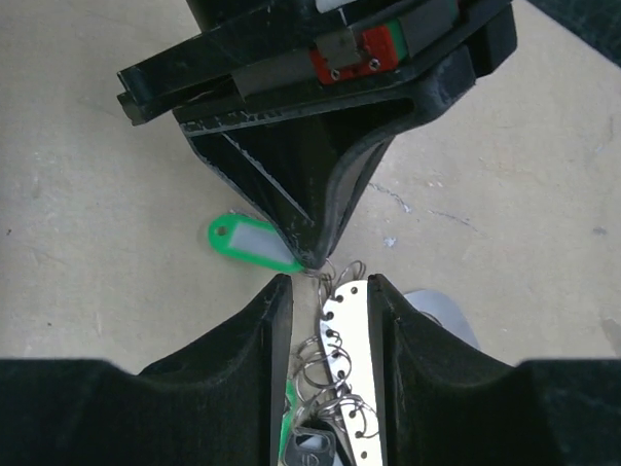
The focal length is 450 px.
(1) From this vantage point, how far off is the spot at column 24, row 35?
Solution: Around 0.214 m.
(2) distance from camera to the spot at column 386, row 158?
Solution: Around 0.240 m.
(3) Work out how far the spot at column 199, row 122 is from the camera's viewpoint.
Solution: Around 0.145 m.
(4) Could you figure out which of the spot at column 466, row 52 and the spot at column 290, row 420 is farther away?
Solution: The spot at column 290, row 420.
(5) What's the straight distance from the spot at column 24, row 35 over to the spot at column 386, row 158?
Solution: Around 0.184 m.
